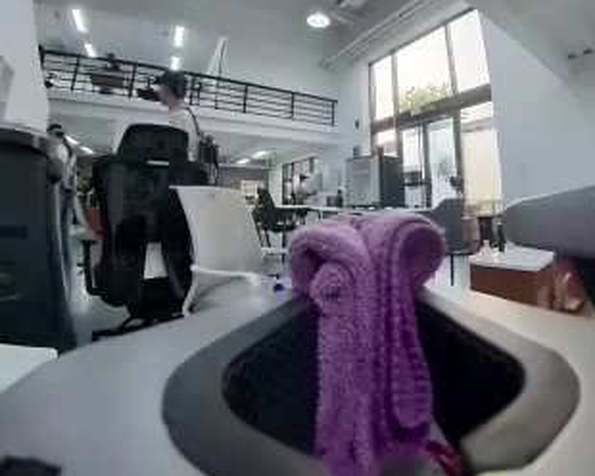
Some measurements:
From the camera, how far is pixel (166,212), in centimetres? Approximately 130.0 centimetres
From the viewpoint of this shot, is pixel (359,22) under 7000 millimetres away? Yes
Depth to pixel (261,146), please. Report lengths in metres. Approximately 6.888 metres
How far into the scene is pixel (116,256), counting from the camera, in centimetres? Approximately 127.0 centimetres
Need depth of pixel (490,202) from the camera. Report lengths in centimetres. Approximately 391.0 centimetres
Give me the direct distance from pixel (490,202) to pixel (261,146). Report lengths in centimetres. Approximately 519.8 centimetres
